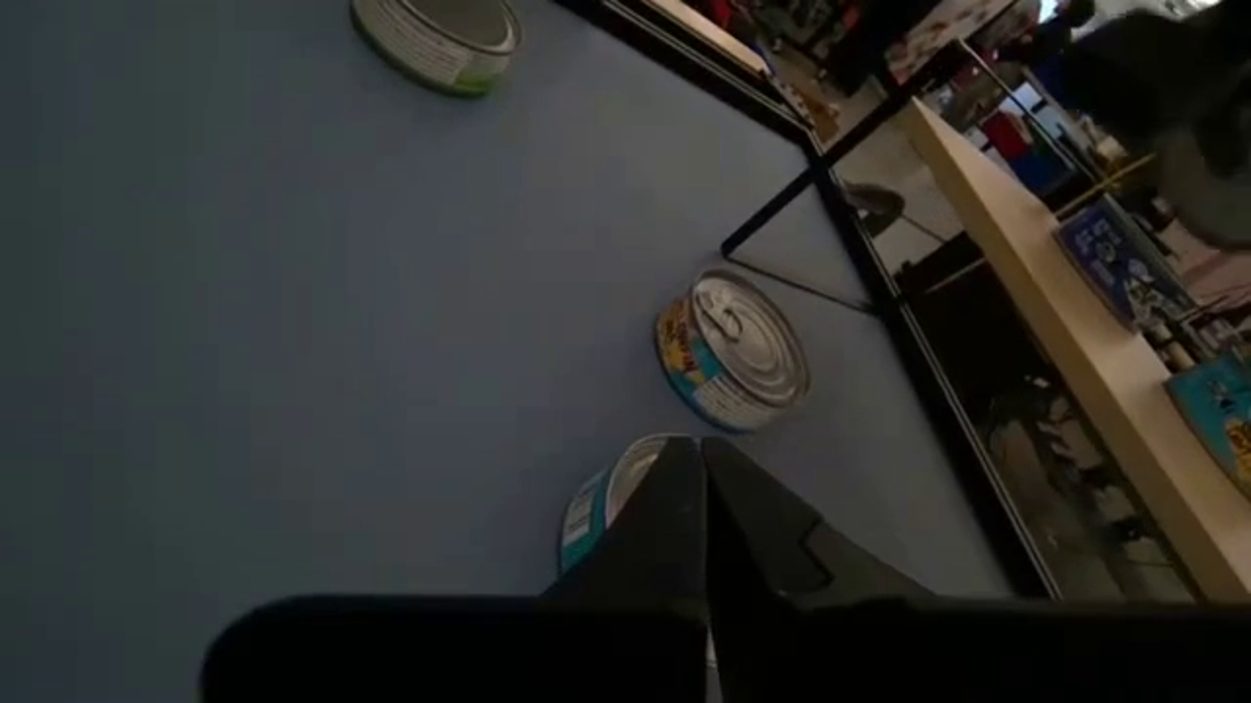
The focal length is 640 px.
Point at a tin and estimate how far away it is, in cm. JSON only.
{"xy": [728, 342], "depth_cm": 31.7}
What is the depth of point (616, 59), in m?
0.497
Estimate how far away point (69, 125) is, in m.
0.204
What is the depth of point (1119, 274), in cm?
36.0
